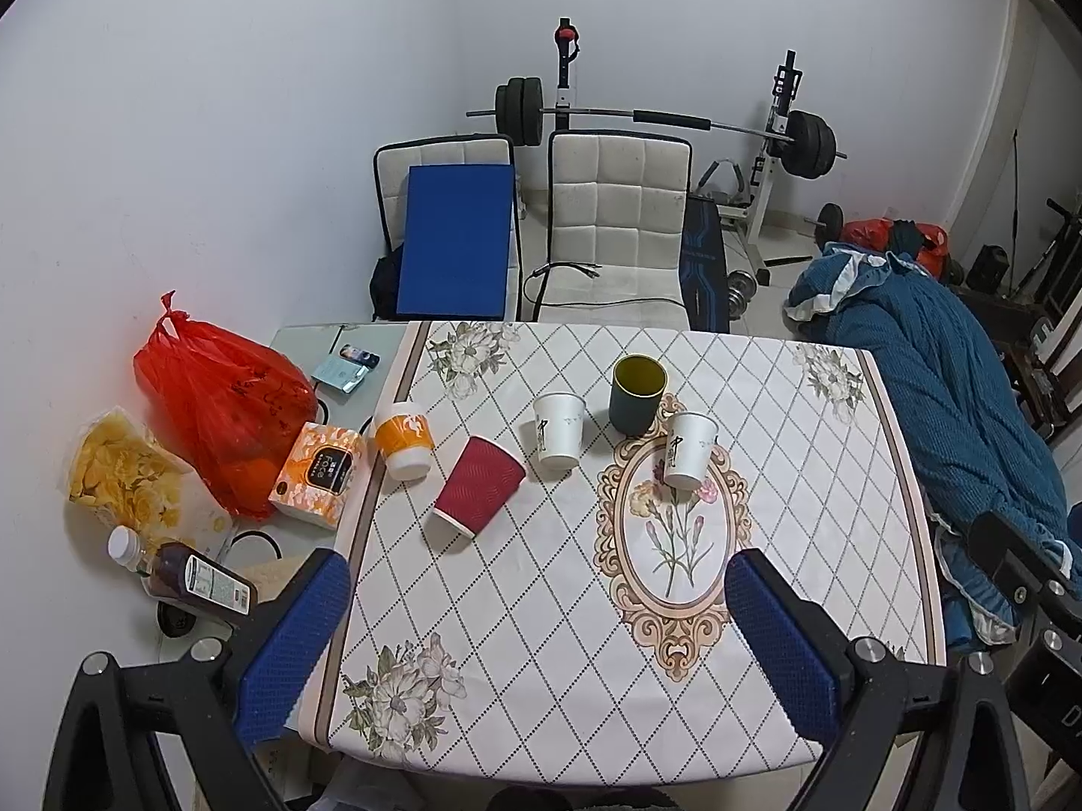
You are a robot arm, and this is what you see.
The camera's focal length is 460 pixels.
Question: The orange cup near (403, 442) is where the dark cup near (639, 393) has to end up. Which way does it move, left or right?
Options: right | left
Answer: left

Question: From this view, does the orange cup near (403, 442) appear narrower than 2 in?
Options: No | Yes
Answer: No

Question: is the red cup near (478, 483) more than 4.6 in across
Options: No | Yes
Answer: No

